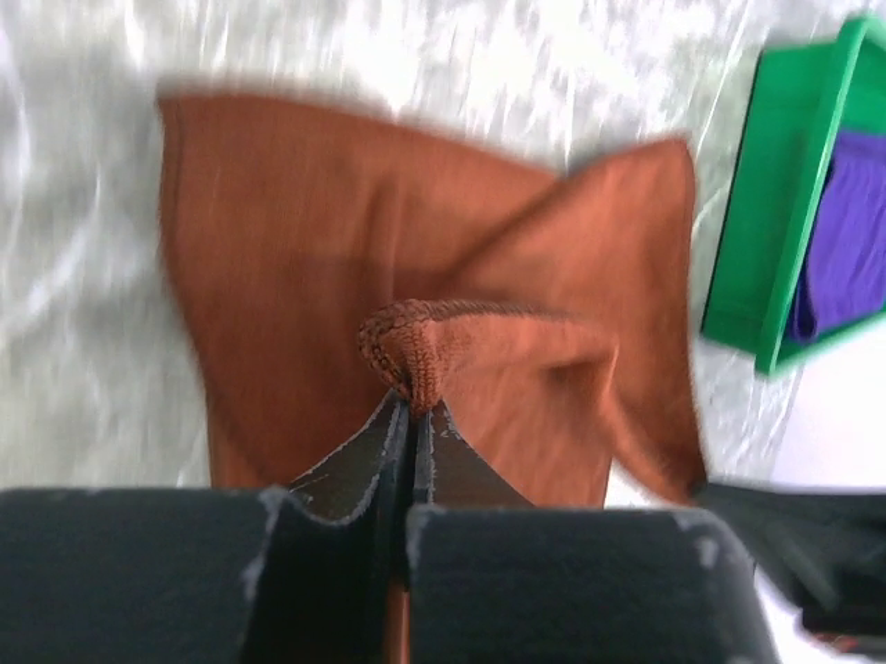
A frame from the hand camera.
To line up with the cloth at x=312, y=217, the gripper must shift left.
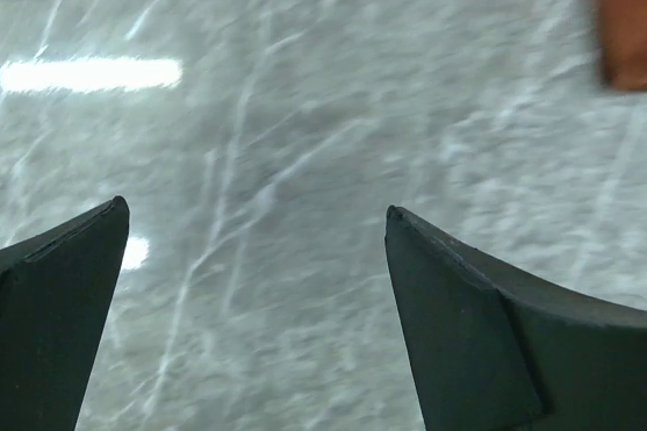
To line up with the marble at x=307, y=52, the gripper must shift right.
